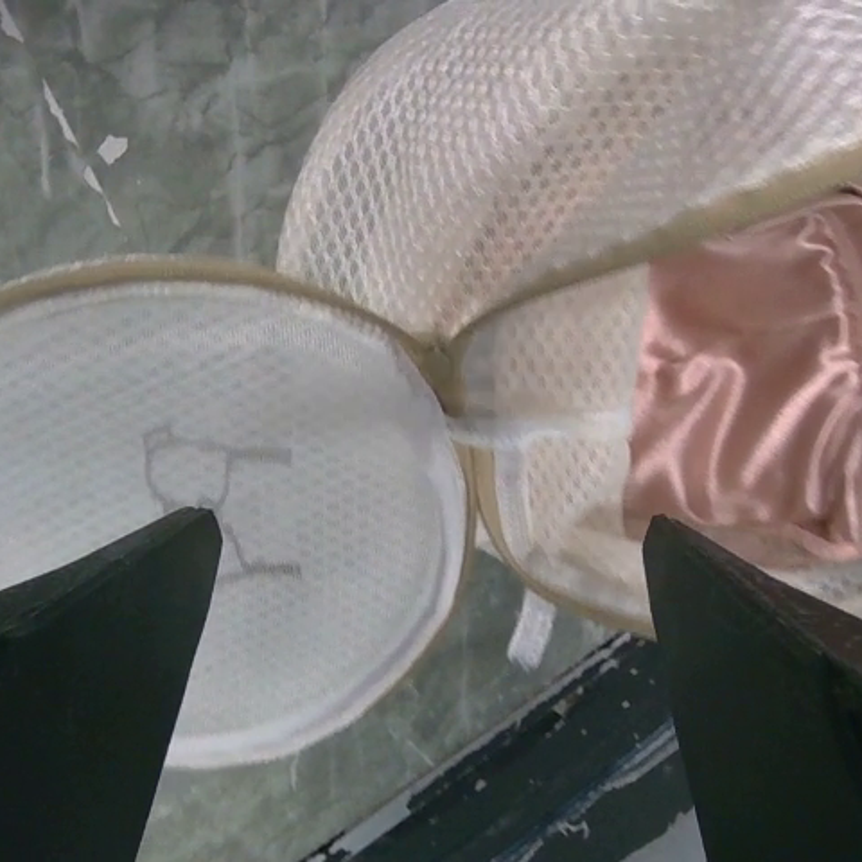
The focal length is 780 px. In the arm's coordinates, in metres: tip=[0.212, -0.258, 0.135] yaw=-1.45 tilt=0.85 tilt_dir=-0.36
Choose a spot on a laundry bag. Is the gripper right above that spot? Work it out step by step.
Laundry bag: pixel (640, 300)
Going straight down, the gripper lands at: (329, 468)
Offset right in the picture ≈ 0.067 m
Offset up in the picture ≈ 0.044 m
Picture right, in the arm's axes = (cos(yaw), sin(yaw)) = (cos(-1.45), sin(-1.45)) = (0.121, -0.993)
Picture up, in the arm's axes = (-sin(yaw), cos(yaw)) = (0.993, 0.121)
Move = offset right · picture right + offset up · picture up = 0.067 · (0.121, -0.993) + 0.044 · (0.993, 0.121) = (0.052, -0.061) m
Target = tip + move = (0.212, -0.258) + (0.052, -0.061) = (0.264, -0.319) m
Length of the move = √(0.052² + (-0.061)²) = 0.080 m
Lined up (within 0.02 m)? 0.080 ≥ 0.02, so no
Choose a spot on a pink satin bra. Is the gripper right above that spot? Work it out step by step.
Pink satin bra: pixel (798, 378)
Going straight down, the gripper lands at: (329, 468)
Offset right in the picture ≈ 0.129 m
Offset up in the picture ≈ 0.023 m
Picture right, in the arm's axes = (cos(yaw), sin(yaw)) = (cos(-1.45), sin(-1.45)) = (0.121, -0.993)
Picture up, in the arm's axes = (-sin(yaw), cos(yaw)) = (0.993, 0.121)
Move = offset right · picture right + offset up · picture up = 0.129 · (0.121, -0.993) + 0.023 · (0.993, 0.121) = (0.038, -0.125) m
Target = tip + move = (0.212, -0.258) + (0.038, -0.125) = (0.250, -0.383) m
Length of the move = √(0.038² + (-0.125)²) = 0.131 m
Lined up (within 0.02 m)? 0.131 ≥ 0.02, so no
